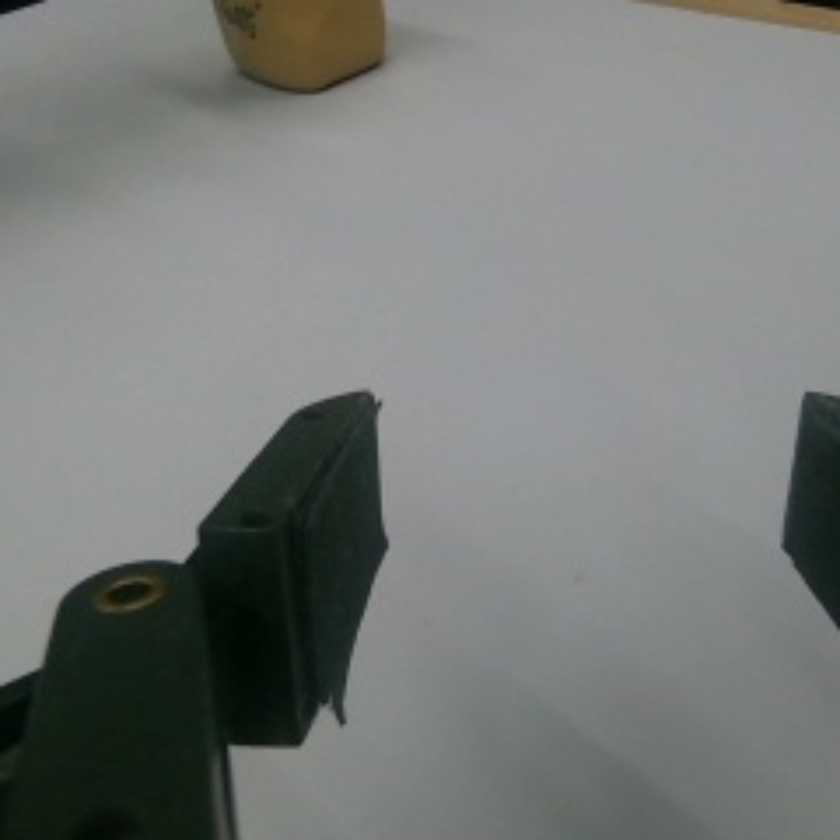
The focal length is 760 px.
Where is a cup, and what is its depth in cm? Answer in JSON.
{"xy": [299, 40], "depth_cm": 34.1}
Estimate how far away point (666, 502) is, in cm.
17.5
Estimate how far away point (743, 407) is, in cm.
19.4
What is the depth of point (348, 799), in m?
0.134
